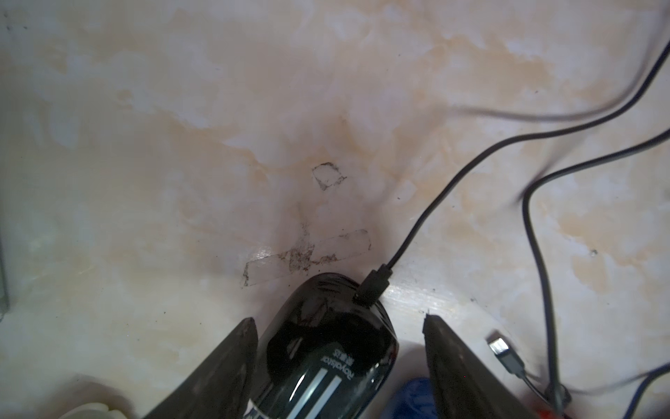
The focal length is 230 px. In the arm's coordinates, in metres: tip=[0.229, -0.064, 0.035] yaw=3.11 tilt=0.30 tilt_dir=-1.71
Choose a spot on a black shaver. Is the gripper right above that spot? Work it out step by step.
Black shaver: at (326, 348)
Going straight down, the gripper lands at: (337, 335)
Error right in the image ≈ -0.004 m
Error up in the image ≈ -0.001 m
Image right, in the arm's axes = (cos(yaw), sin(yaw)) = (cos(3.11), sin(3.11)) = (-1.000, 0.032)
Image up, in the arm's axes = (-sin(yaw), cos(yaw)) = (-0.032, -1.000)
Move = error right × image right + error up × image up = -0.004 × (-1.000, 0.032) + (-0.001) × (-0.032, -1.000) = (0.004, 0.001) m
New position = tip + move = (0.229, -0.064) + (0.004, 0.001) = (0.233, -0.063) m
Distance to move = √(0.004² + 0.001²) = 0.004 m
Lined up (within 0.02 m)? 0.004 < 0.02, so yes
